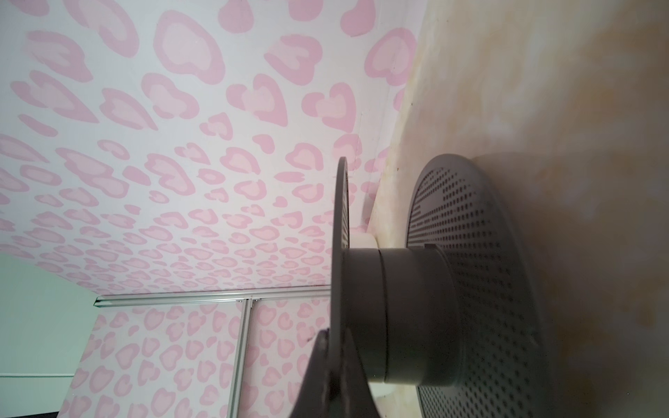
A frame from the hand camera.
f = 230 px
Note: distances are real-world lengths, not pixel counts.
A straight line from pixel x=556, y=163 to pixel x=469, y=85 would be 8 centimetres long.
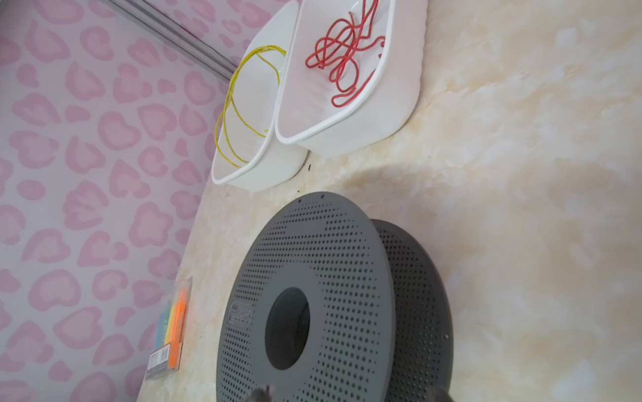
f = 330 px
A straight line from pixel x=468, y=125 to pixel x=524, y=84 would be 4 centimetres long.
